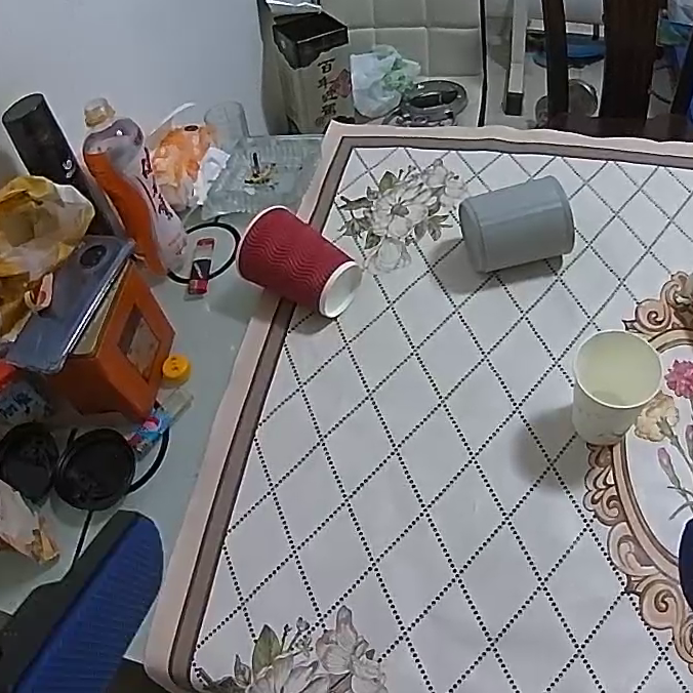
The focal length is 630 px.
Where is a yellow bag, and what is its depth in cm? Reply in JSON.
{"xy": [28, 230], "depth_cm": 55.0}
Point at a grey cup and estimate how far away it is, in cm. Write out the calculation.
Position in the image: (517, 225)
Opposite edges: (462, 236), (571, 212)
Span in pixels = sqrt((571 - 462)^2 + (236 - 212)^2) = 112 px
Real span ≈ 11.4 cm
Depth = focal length * real span / span in pixels = 630 * 11.4 / 112 = 64.1 cm
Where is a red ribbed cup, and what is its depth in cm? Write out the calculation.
Position in the image: (284, 257)
Opposite edges: (246, 229), (348, 304)
Span in pixels = sqrt((348 - 246)^2 + (304 - 229)^2) = 127 px
Real span ≈ 13.0 cm
Depth = focal length * real span / span in pixels = 630 * 13.0 / 127 = 64.5 cm
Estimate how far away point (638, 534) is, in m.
0.487
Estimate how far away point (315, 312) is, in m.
0.655
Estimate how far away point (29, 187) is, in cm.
53.1
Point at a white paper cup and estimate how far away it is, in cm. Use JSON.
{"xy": [614, 368], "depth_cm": 49.0}
